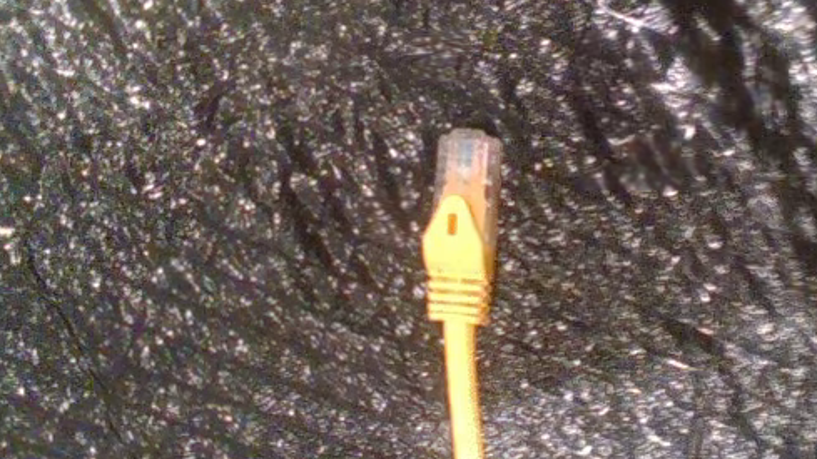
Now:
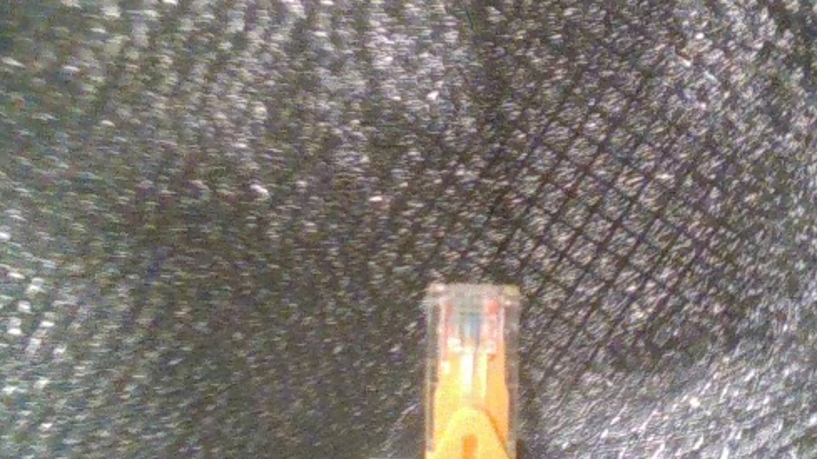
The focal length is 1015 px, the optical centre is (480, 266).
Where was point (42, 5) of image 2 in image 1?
out of view
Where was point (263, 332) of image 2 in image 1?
out of view
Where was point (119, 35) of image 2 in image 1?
out of view
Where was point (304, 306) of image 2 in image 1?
out of view
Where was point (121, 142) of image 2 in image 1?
out of view
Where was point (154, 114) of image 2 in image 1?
out of view
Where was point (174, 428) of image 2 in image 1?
out of view
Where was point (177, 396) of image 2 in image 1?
out of view
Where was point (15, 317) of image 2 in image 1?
out of view
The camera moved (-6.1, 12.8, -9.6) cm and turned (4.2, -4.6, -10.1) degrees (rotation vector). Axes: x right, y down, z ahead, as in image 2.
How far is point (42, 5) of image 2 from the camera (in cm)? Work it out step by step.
Same point in image 1: out of view, so can't triangulate
Estimated depth ≈ 33.8 cm
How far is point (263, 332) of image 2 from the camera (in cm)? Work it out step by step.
Same point in image 1: out of view, so can't triangulate
Estimated depth ≈ 34.9 cm
